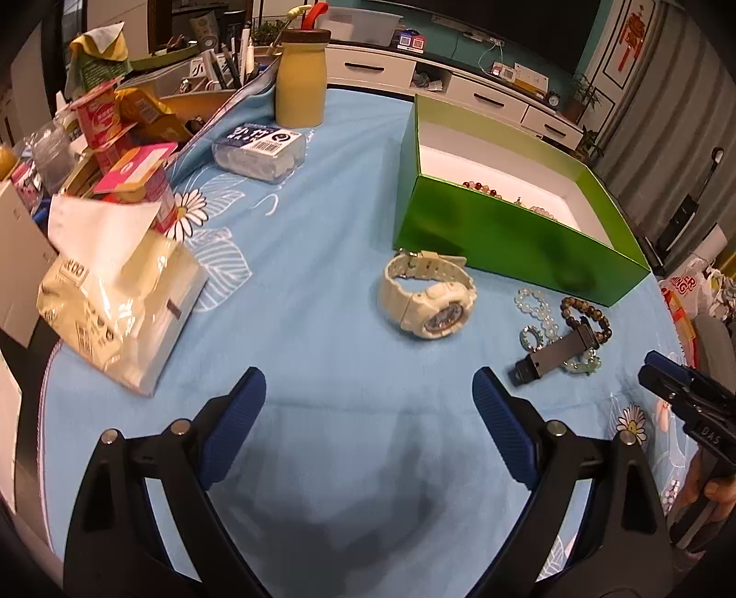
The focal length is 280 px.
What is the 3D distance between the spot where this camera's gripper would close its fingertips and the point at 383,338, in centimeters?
5.3

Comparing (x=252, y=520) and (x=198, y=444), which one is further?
(x=252, y=520)

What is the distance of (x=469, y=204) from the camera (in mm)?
178

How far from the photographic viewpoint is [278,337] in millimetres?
170

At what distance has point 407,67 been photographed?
1305 millimetres

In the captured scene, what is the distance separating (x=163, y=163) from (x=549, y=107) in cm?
230.2

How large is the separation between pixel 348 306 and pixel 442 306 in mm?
64

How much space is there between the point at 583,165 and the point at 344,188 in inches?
13.94

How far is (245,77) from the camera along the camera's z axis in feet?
0.877

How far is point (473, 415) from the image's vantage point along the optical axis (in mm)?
162

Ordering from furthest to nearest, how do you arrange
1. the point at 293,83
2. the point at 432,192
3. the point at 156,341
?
the point at 293,83 > the point at 432,192 > the point at 156,341

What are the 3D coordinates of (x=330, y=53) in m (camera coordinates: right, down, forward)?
(-0.216, -1.406, 1.216)

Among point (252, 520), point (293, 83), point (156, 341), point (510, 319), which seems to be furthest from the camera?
point (293, 83)

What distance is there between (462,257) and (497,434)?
0.150m

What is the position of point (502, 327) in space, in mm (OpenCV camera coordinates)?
(106, 28, 203)

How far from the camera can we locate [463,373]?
17.7 centimetres

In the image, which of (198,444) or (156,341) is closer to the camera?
(198,444)

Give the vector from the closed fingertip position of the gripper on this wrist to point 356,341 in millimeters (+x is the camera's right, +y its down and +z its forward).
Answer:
(-7, -3, 47)

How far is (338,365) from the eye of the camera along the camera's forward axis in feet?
0.547

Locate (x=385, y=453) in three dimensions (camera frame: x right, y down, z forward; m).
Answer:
(0.010, 0.092, 0.142)

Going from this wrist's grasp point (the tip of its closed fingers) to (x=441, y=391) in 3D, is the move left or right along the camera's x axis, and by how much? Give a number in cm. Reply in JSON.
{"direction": "right", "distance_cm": 4.7}

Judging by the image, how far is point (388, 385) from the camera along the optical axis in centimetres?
16.5

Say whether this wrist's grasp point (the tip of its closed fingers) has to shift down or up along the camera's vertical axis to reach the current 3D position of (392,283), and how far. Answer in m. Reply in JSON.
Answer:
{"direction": "up", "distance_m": 0.040}

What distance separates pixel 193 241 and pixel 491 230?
0.764 ft

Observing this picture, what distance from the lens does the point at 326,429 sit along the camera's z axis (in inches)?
5.70

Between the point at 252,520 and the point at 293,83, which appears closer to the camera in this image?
the point at 252,520

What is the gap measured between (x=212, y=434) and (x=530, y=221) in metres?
0.220
